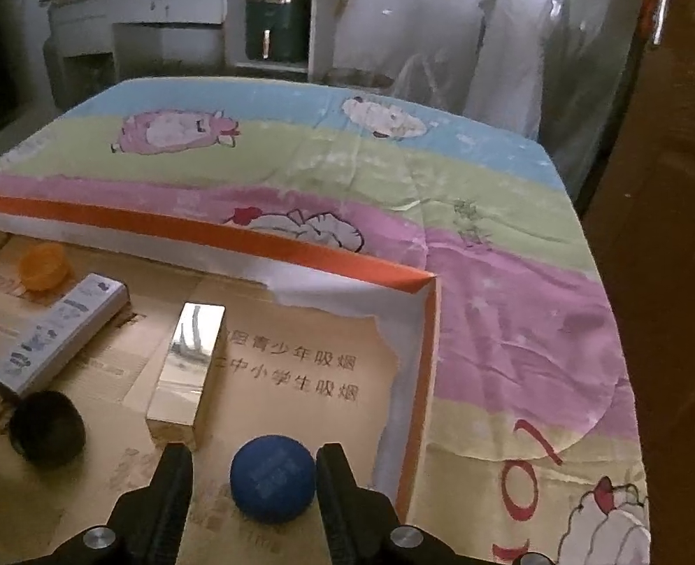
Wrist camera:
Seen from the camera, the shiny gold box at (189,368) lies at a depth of 14.7 cm.
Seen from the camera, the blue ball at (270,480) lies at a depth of 12.5 cm.
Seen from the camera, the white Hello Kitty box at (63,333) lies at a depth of 15.5 cm.
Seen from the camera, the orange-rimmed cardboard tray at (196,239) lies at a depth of 20.0 cm.
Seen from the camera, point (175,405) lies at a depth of 13.4 cm.
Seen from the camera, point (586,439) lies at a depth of 17.9 cm.
